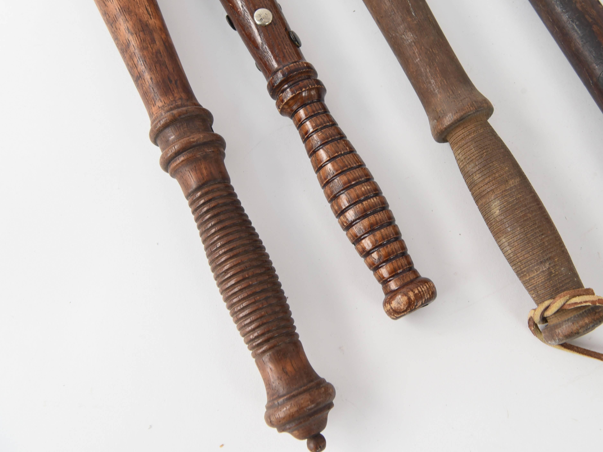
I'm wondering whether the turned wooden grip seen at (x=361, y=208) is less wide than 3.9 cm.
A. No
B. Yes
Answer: B. Yes
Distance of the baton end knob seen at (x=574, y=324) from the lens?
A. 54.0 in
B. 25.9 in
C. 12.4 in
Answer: C. 12.4 in
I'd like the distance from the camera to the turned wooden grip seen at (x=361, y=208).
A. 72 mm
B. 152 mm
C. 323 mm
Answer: C. 323 mm
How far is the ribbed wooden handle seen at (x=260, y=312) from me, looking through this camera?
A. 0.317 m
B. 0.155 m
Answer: A. 0.317 m
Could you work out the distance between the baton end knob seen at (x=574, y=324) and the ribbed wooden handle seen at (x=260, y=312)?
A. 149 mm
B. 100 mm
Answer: A. 149 mm
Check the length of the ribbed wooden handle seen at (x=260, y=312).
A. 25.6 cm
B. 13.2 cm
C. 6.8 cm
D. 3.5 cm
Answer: B. 13.2 cm
